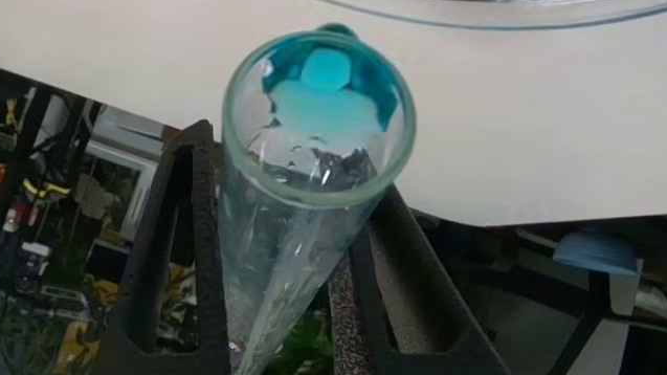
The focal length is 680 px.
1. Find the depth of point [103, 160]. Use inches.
113.9 inches
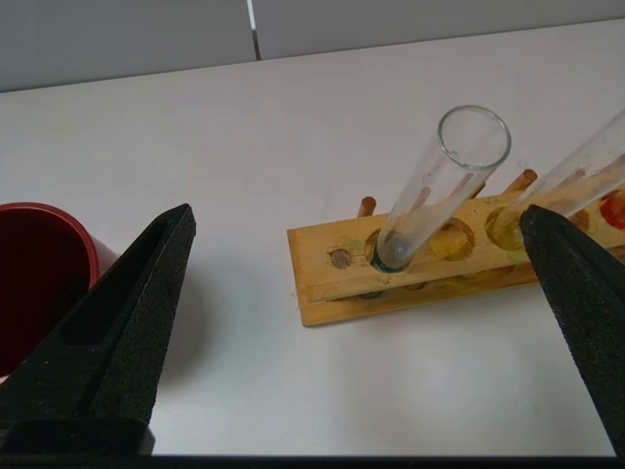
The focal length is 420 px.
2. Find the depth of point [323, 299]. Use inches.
7.5 inches
